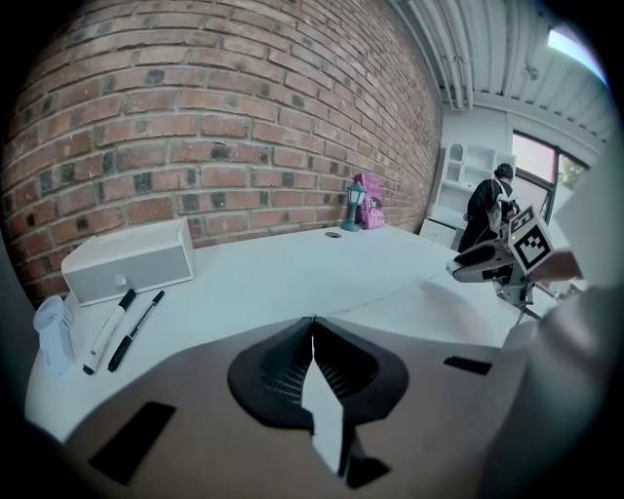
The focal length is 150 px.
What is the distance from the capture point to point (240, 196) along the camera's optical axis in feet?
1.119

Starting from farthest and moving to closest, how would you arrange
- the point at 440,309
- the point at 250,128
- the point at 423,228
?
the point at 423,228
the point at 250,128
the point at 440,309

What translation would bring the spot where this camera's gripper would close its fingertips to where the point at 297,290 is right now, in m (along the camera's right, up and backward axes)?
(-0.029, -0.018, -0.124)

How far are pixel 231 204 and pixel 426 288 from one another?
0.495 metres

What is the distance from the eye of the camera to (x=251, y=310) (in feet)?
0.609

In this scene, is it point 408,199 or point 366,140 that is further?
point 408,199

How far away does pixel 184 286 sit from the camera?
196mm

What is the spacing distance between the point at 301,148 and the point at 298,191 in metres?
0.131

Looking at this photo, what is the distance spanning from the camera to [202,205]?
11.39 inches

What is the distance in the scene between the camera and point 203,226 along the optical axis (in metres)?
0.309

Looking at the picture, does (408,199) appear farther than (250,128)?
Yes

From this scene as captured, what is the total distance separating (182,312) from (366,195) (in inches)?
26.18

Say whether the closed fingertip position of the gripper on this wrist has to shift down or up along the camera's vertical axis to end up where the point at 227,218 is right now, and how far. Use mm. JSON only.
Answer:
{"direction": "up", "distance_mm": 127}

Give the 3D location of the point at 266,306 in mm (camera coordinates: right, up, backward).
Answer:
(-63, -84, -196)

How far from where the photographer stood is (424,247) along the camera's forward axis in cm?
51.1

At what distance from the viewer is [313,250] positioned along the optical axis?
0.373 m

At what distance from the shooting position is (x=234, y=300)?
19.5 centimetres

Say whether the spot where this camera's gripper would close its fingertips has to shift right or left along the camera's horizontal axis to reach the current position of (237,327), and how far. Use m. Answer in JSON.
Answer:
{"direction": "left", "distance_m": 0.098}

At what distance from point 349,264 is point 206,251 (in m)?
0.339

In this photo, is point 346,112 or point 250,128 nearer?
point 250,128

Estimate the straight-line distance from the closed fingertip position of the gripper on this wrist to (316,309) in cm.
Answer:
10.0

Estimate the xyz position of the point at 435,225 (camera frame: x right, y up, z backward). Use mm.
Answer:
(1400, 248, -1356)

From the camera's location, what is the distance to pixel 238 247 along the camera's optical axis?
346 millimetres

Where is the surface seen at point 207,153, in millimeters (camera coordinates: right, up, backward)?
(-227, 207, -250)

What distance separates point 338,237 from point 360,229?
0.176 m

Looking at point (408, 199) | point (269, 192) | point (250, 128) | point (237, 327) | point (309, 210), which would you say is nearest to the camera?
point (237, 327)

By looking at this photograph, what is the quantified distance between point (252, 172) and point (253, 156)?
0.137 feet
